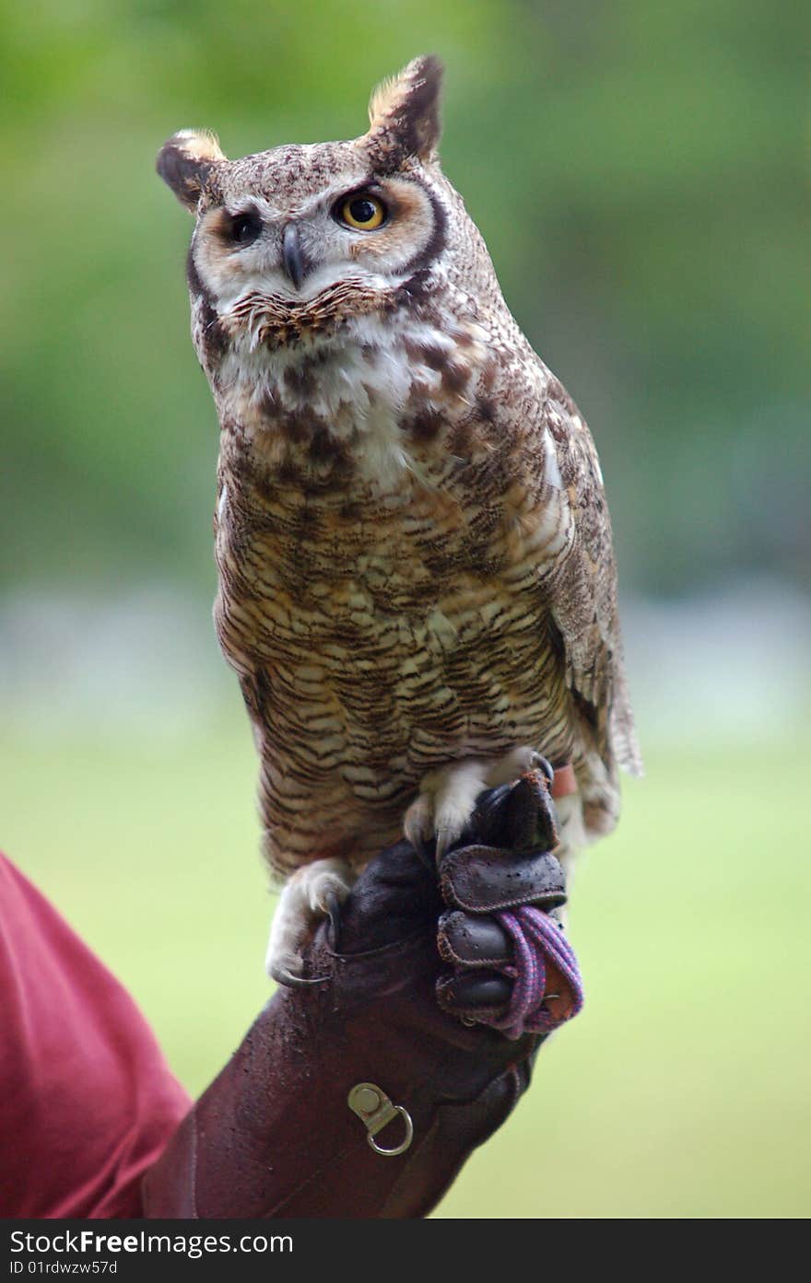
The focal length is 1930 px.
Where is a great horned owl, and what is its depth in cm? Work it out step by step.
Location: (389, 507)
Endpoints: (331, 147), (447, 841)
Size in the image = sqrt((447 - 331)^2 + (841 - 147)^2) = 704 px
Physical size ≈ 41.5 cm
Distance from the camera = focal length * physical size / size in the image = 1930 * 41.5 / 704 = 113.8 cm
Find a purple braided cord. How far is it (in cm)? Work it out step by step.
Location: (533, 972)
Endpoints: (534, 1033), (538, 908)
Size in the image = sqrt((538 - 534)^2 + (1033 - 908)^2) = 125 px
Physical size ≈ 7.7 cm
Distance from the camera = focal length * physical size / size in the image = 1930 * 7.7 / 125 = 118.9 cm
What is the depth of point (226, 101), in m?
1.449
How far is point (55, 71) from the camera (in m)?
1.336
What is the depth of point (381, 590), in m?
1.139
